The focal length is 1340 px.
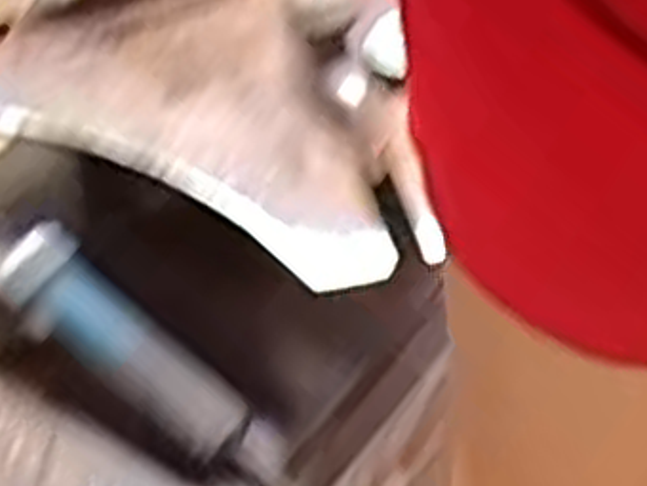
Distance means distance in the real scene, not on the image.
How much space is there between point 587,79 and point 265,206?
690 mm

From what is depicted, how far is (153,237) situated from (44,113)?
0.462ft

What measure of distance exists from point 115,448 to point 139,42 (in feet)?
1.024

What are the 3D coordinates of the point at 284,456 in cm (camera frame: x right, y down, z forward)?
(-3.0, 16.4, 102.5)

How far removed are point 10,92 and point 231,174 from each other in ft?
0.588

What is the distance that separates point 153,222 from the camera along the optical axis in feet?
3.531

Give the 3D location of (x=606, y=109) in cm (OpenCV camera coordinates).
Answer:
(5.7, -2.7, 26.9)

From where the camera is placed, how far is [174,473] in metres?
1.017

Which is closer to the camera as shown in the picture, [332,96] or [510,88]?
[510,88]

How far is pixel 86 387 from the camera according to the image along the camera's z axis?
1073mm

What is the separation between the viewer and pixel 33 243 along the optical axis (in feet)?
3.398

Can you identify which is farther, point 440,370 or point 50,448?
point 440,370

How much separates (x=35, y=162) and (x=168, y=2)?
0.278m

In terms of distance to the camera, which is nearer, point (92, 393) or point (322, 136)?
point (322, 136)

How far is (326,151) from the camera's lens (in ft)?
3.159

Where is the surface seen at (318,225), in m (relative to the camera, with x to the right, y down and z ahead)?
(-0.003, -0.012, 0.935)

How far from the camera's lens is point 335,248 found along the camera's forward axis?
919 mm

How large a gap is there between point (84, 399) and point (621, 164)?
84.3cm

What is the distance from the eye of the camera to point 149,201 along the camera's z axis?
3.557ft

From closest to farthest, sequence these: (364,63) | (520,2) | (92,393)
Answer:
(520,2), (364,63), (92,393)

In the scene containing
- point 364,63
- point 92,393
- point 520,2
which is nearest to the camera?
point 520,2

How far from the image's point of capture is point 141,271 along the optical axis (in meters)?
1.058

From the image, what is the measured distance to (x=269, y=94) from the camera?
39.03 inches
